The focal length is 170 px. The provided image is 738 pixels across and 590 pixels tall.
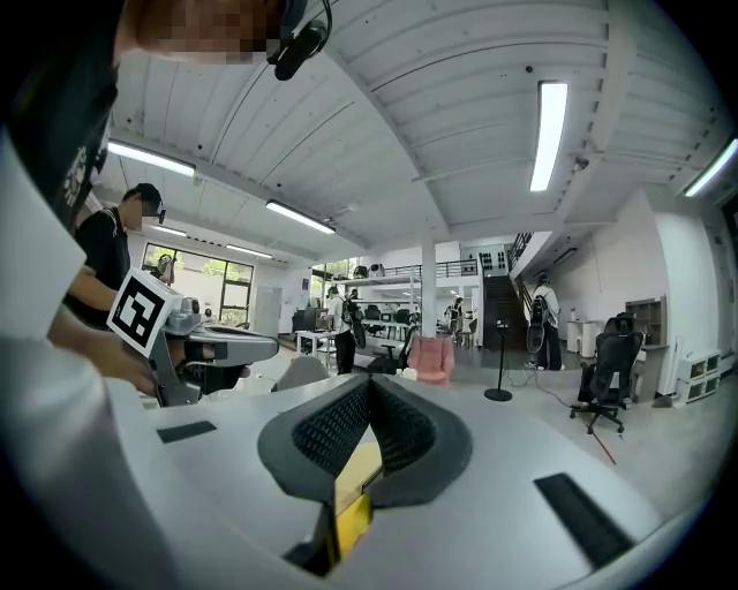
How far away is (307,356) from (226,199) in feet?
9.891

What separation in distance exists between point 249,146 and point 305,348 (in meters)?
3.593

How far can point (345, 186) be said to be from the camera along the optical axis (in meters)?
2.235

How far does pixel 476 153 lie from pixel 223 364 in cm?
239.8

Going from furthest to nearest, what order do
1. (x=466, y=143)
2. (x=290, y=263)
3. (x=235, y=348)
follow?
(x=290, y=263) → (x=466, y=143) → (x=235, y=348)

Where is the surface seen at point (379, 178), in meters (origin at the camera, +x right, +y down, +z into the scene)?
(0.120, -1.456, 2.043)

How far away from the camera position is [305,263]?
518.7 centimetres

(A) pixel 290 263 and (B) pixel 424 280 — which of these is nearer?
(B) pixel 424 280

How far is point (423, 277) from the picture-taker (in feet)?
10.698

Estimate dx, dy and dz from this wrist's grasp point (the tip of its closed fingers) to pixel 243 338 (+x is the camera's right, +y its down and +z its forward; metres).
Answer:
(-0.128, -0.002, 0.053)

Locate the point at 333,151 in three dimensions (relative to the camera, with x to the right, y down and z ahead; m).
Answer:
(-0.408, -1.540, 1.625)

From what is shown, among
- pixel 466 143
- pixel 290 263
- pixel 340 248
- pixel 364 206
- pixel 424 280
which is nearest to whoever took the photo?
pixel 466 143

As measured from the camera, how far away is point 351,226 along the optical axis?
344.1cm

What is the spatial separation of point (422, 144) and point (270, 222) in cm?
319.0

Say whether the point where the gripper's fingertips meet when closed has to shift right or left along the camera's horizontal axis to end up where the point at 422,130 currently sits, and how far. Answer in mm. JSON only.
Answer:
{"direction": "right", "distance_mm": 504}

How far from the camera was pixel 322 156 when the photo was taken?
168.7 cm

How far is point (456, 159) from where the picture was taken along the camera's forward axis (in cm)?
158.4

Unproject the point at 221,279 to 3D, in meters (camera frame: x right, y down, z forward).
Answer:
(-4.726, -0.347, 4.596)

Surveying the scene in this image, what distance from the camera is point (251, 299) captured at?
501.7 centimetres

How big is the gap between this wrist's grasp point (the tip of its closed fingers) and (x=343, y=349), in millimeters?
2808

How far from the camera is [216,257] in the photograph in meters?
4.443

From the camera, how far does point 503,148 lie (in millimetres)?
1256

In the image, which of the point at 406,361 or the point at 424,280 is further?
the point at 424,280

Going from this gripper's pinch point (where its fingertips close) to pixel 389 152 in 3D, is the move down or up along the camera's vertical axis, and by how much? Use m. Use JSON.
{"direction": "up", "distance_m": 1.559}

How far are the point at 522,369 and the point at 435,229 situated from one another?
9.748 ft

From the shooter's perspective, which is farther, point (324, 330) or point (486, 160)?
point (324, 330)

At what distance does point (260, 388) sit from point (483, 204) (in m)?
4.463
